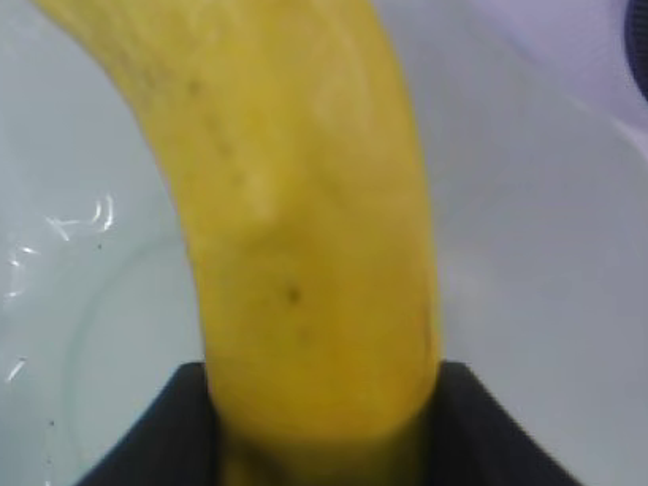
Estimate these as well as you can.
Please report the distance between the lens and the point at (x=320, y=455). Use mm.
98
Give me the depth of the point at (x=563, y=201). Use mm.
219
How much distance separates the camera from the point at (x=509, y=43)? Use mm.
229
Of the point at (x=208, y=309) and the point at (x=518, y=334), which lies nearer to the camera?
point at (x=208, y=309)
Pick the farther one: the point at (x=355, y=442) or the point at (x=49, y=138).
point at (x=49, y=138)
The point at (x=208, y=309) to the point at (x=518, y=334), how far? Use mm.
132
